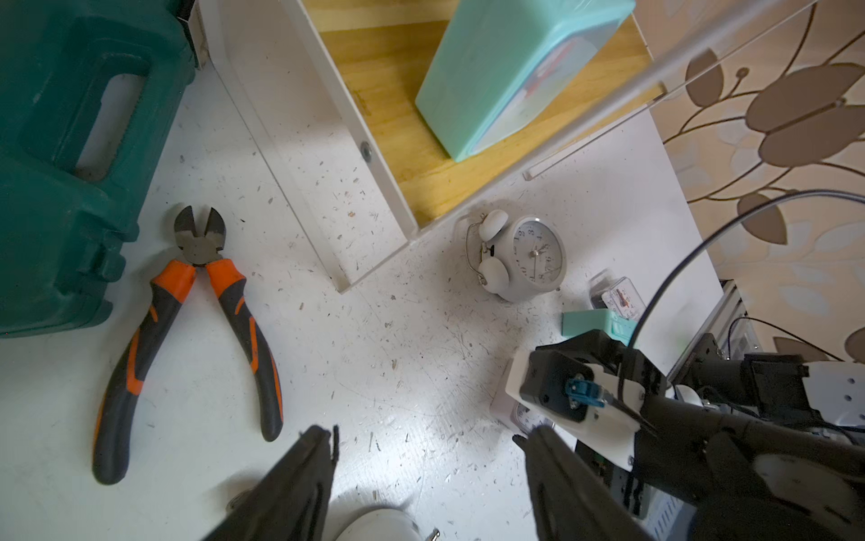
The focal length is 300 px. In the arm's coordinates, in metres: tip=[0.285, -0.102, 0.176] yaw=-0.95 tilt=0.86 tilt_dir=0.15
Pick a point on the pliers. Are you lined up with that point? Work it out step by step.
Pliers: at (172, 284)
Going straight down, the gripper lands at: (332, 394)
Offset right in the image ~ -0.106 m
Offset up in the image ~ 0.066 m
Image right, in the arm's axes = (cos(yaw), sin(yaw)) = (cos(-0.95), sin(-0.95)) = (0.582, -0.813)
Image up, in the arm's axes = (-sin(yaw), cos(yaw)) = (0.813, 0.582)
Move = offset right * image right + offset up * image up = -0.106 * (0.582, -0.813) + 0.066 * (0.813, 0.582) = (-0.008, 0.125) m
Goal = tip + move = (0.285, -0.102) + (-0.008, 0.125) = (0.277, 0.023) m
Length of the move = sqrt((-0.008)**2 + 0.125**2) = 0.125 m
Lined up (within 0.02 m)? 0.125 >= 0.02, so no
